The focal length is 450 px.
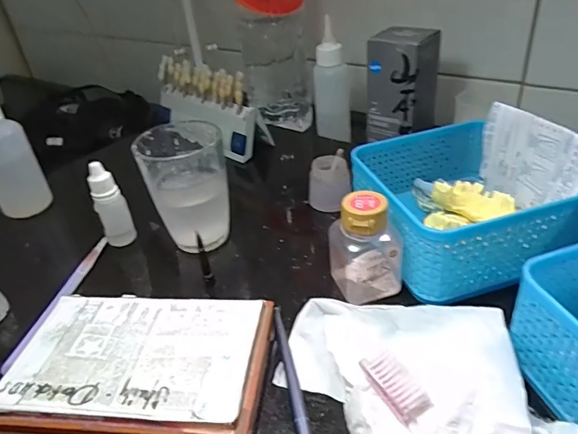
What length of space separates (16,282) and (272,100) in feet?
1.13

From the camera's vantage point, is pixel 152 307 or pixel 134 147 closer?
pixel 152 307

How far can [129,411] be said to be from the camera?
0.24m

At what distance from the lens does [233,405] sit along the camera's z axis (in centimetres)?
23.8

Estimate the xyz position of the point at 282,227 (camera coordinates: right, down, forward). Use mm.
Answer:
(-10, 16, 685)

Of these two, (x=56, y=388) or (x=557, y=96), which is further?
(x=557, y=96)

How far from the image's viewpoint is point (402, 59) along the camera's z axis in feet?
1.43

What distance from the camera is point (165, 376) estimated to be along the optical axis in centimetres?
25.4

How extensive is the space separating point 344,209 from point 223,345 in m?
0.11

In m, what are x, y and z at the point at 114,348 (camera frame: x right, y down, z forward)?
(-0.107, 0.080, 0.276)

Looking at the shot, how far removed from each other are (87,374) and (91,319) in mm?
45

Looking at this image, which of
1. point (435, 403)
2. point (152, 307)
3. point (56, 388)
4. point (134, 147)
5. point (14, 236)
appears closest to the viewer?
point (435, 403)

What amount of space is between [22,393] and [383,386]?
200 mm

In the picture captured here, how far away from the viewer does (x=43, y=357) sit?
0.896ft

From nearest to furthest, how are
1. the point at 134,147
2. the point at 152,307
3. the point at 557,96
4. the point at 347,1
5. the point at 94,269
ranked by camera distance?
the point at 152,307
the point at 134,147
the point at 94,269
the point at 557,96
the point at 347,1

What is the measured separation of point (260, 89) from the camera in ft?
1.85

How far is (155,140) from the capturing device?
364mm

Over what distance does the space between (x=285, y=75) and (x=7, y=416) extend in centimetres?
45.6

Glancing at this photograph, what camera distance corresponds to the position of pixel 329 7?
65.3cm

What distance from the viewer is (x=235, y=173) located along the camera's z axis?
20.94 inches

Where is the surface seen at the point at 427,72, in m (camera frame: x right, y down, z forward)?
(0.141, -0.147, 0.461)
